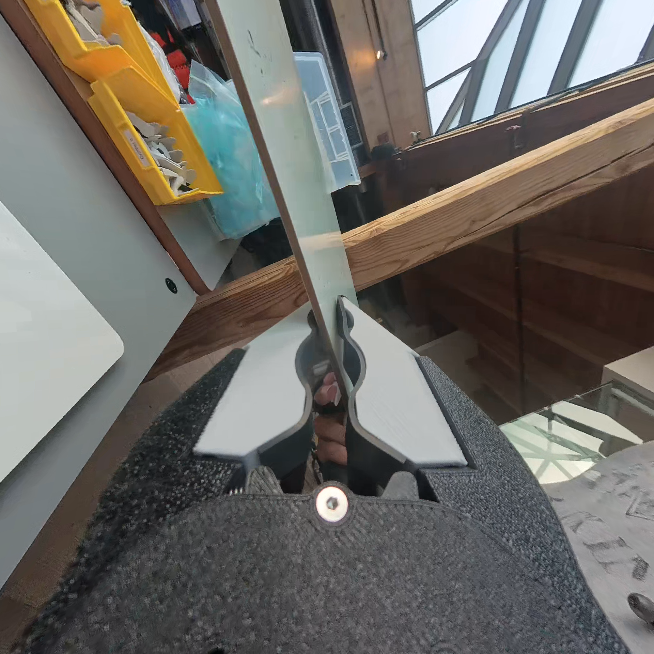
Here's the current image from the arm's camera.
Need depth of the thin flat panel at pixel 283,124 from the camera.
About 10.5 cm
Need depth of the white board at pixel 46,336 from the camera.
About 27.4 cm
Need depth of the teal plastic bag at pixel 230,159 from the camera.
About 77.4 cm
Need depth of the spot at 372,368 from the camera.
About 8.9 cm
